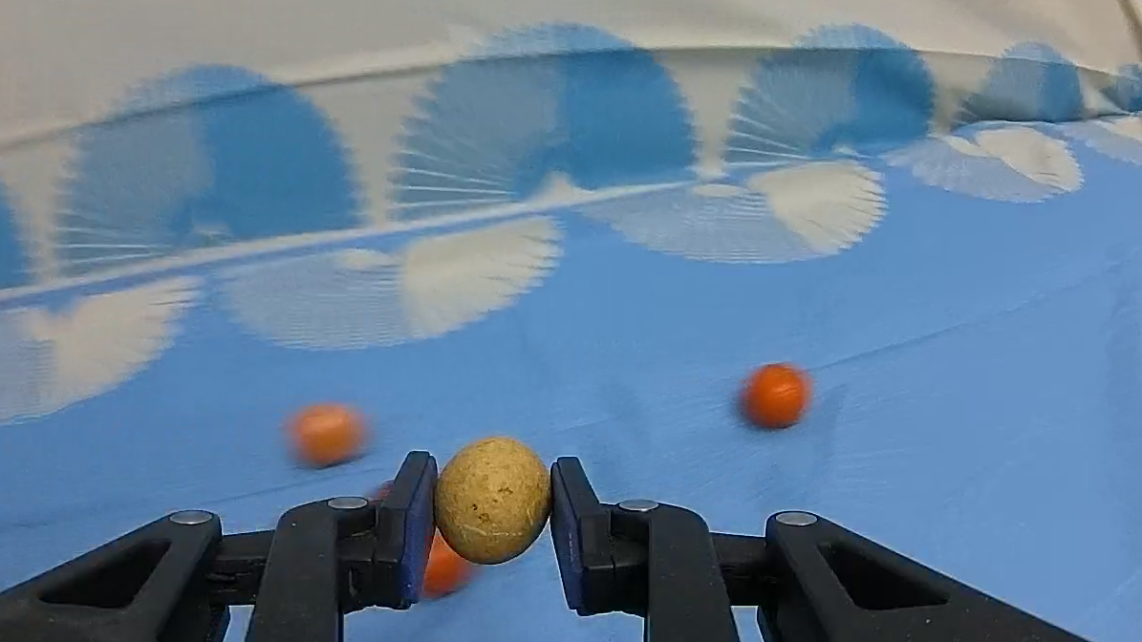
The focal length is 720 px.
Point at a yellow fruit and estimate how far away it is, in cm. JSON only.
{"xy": [492, 490], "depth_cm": 12.7}
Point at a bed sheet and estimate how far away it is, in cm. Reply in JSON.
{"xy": [1039, 360], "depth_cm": 35.7}
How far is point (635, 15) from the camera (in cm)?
57.8
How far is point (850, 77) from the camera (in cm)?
62.2
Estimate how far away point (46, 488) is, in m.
0.383
